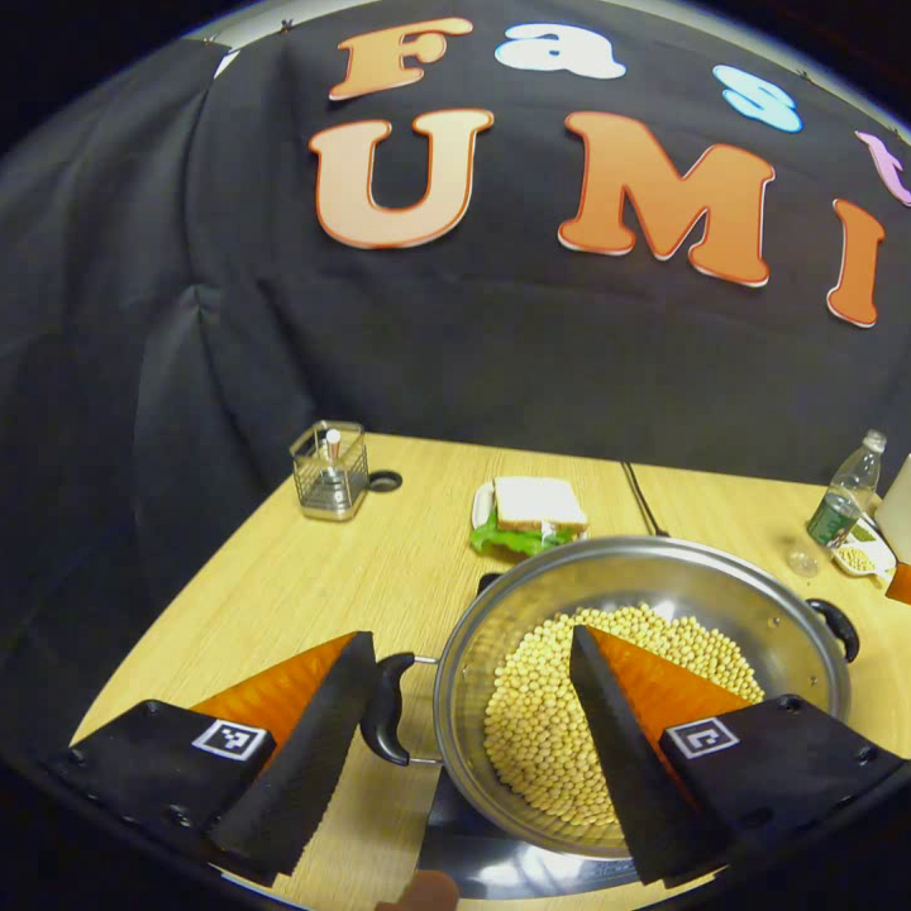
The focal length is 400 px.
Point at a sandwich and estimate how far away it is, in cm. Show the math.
Location: (533, 523)
Edges: (486, 516), (586, 516)
Apparent size = 586 - 486 = 100 px
Real size ≈ 12.3 cm
Depth = focal length * real size / apparent size = 400 * 12.3 / 100 = 49.2 cm
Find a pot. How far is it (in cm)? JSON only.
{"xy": [606, 573], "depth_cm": 30.2}
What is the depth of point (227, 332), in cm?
64.3
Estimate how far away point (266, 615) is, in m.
0.34
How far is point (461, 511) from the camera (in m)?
0.54
